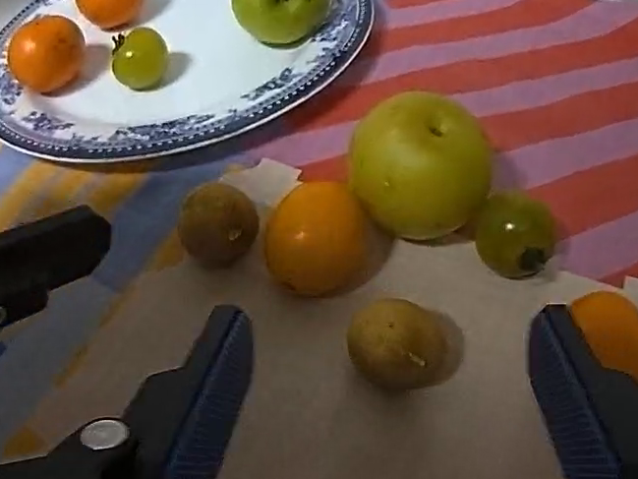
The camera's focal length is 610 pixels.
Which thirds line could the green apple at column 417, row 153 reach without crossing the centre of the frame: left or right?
Right
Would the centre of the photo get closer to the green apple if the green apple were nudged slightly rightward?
No
